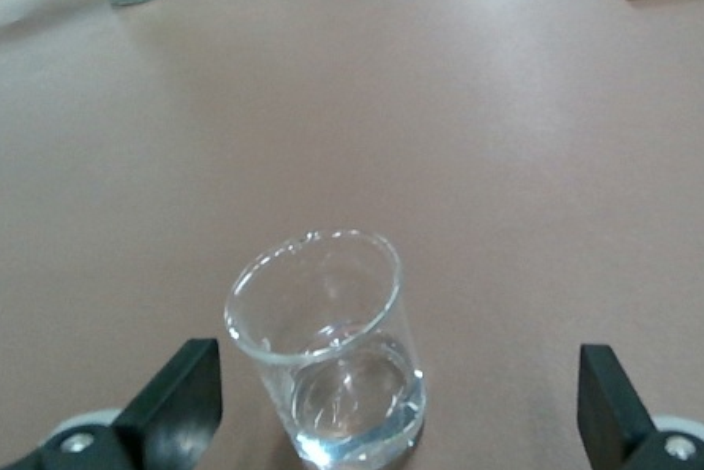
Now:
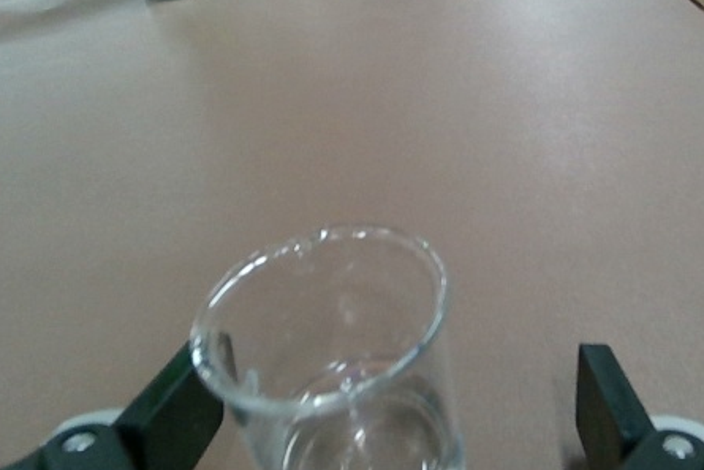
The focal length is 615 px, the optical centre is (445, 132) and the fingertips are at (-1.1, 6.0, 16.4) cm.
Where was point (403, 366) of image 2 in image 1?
[374, 325]
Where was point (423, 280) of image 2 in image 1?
[383, 264]
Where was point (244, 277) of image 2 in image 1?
[255, 273]
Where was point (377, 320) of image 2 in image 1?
[353, 294]
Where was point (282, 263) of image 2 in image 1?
[281, 260]
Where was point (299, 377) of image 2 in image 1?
[300, 340]
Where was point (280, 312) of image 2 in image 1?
[282, 295]
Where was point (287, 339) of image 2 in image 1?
[288, 313]
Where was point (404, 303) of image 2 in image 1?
[372, 280]
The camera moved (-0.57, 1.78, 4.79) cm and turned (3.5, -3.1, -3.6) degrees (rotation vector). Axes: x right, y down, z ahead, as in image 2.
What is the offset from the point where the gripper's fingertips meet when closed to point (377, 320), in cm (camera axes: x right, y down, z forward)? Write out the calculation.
Match in image 1: (353, 294)
Lens distortion: small
Without the rotation = (353, 294) rotated by (-3.5, 3.1, 3.6) degrees = (374, 328)
Parallax in y = 328 − 320 = 8 px, too small to triangulate
Depth by eye ≈ 17.3 cm
Right of the camera = (x − centre x) × depth ÷ focal length = (377 − 445) × 17.3 ÷ 615 = -1.9 cm
Down from the camera = (y − centre y) × depth ÷ focal length = (320 − 132) × 17.3 ÷ 615 = 5.3 cm
From the fingertips = (right, down, depth) − fingertips = (-1.9, 5.3, 17.3) − (-1.1, 6.0, 16.4) = (-0.8, -0.7, 0.9) cm
Between the fingers? maybe
